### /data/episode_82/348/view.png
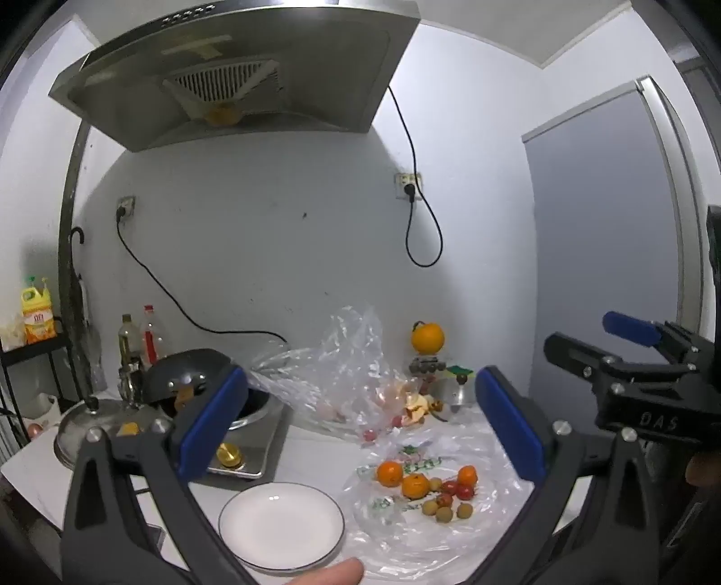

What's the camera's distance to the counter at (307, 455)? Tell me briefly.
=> Somewhere near 0.481 metres.
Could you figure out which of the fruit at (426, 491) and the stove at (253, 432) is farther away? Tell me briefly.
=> The stove, by depth.
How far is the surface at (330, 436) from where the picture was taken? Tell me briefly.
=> 0.552 metres, roughly.
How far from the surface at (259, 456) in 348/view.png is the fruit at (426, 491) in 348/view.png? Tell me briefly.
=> ~0.272 metres
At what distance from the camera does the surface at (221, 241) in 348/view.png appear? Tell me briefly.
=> The depth is 0.766 metres.
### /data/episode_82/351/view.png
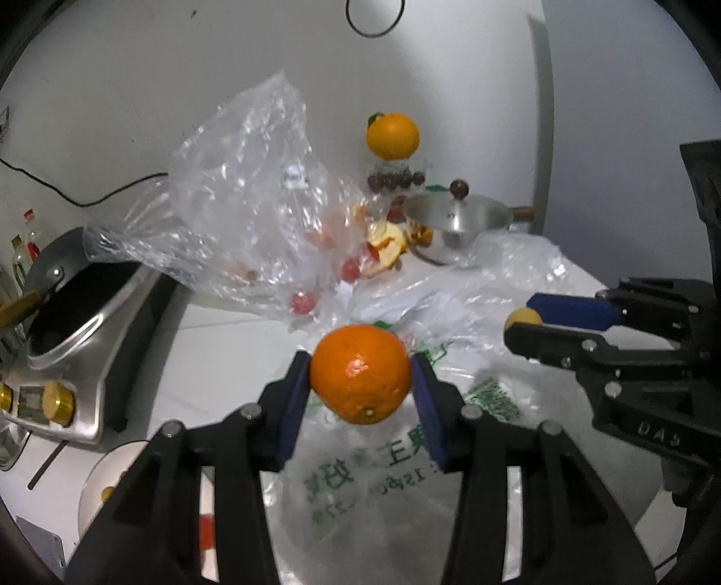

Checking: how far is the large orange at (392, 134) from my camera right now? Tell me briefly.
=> The camera is 0.417 metres from the large orange at (392, 134).
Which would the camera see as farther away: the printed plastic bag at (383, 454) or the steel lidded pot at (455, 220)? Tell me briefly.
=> The steel lidded pot is the farther one.
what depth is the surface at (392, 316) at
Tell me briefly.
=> About 0.241 metres.
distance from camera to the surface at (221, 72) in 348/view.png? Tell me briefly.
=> It's roughly 0.463 metres from the lens.
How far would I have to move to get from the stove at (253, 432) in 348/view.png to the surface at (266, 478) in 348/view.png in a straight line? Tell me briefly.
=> It's about 0.091 metres.
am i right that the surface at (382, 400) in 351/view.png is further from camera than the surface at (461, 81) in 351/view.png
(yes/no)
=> No.
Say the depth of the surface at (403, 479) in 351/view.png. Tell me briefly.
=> Estimated at 0.159 metres.
